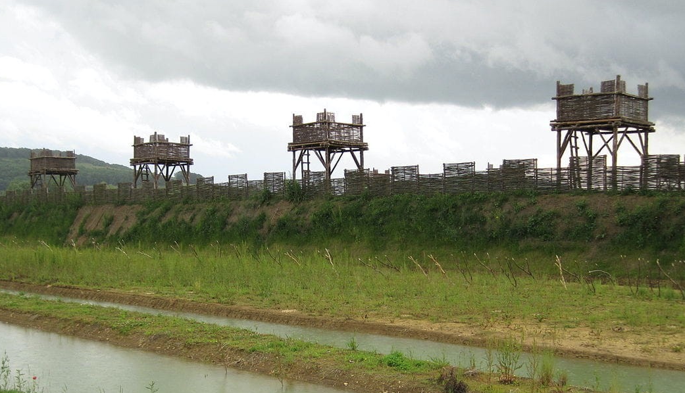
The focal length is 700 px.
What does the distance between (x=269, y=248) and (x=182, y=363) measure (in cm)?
2045

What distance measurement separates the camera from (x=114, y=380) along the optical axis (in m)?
12.1

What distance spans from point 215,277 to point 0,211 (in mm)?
40752

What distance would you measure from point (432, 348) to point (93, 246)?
32.7 metres

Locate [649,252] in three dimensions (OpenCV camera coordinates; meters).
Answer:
(10.08, 1.82, 22.68)

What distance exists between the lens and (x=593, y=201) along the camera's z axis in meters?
25.9

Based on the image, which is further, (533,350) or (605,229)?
(605,229)

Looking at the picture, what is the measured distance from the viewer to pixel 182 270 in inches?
981

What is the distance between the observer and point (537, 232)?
84.9ft

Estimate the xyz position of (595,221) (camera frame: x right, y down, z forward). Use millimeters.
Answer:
(9081, 911, 24886)

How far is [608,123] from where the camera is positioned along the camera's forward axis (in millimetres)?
27602

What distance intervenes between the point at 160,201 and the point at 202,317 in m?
28.9

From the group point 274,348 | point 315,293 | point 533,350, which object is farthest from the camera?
point 315,293

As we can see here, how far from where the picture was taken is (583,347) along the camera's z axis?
1265 cm

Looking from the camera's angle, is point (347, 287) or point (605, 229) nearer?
point (347, 287)

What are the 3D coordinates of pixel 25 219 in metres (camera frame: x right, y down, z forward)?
(-24.11, 1.73, 53.38)

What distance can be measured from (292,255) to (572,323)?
14.9m

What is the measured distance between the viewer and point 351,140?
1498 inches

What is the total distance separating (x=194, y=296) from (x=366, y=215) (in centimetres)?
1278

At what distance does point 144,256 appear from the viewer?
2885 centimetres

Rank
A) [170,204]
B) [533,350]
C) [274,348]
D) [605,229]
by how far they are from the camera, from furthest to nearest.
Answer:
[170,204] > [605,229] > [274,348] > [533,350]

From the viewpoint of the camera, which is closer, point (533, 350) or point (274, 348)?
point (533, 350)

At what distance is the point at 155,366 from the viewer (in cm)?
1305
